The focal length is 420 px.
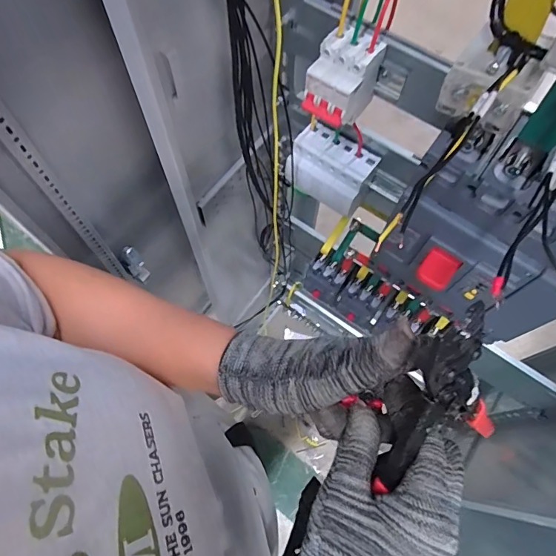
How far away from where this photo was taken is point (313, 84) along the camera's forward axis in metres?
0.443

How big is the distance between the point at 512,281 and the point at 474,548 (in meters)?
0.829

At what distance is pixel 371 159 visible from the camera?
1.837ft

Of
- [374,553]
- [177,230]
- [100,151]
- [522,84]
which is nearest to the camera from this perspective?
[374,553]

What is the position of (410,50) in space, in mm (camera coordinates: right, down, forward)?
(134, -231, 429)

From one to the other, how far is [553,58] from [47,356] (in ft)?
1.176

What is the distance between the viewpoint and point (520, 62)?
30.8 cm

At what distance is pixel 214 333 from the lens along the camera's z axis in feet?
0.961

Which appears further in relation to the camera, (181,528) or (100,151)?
(100,151)

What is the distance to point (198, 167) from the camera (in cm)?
57.0

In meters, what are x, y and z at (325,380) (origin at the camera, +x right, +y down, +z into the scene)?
(0.028, 0.060, 0.247)

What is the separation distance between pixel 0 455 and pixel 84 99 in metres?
0.396

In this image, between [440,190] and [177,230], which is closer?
[440,190]

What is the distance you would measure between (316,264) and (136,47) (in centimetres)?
53.2

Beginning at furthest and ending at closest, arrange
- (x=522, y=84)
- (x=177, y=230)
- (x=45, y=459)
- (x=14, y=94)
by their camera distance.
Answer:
(x=177, y=230)
(x=14, y=94)
(x=522, y=84)
(x=45, y=459)

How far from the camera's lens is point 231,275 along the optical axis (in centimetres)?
104.0

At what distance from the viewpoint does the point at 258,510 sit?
376 millimetres

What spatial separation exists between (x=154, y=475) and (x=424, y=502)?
142mm

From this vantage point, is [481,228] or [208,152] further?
[208,152]

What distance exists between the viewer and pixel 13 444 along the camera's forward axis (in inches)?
6.98

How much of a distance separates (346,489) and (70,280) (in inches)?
9.85

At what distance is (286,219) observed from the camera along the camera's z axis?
0.872 meters

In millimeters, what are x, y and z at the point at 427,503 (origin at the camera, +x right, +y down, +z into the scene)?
(78, 118, 222)
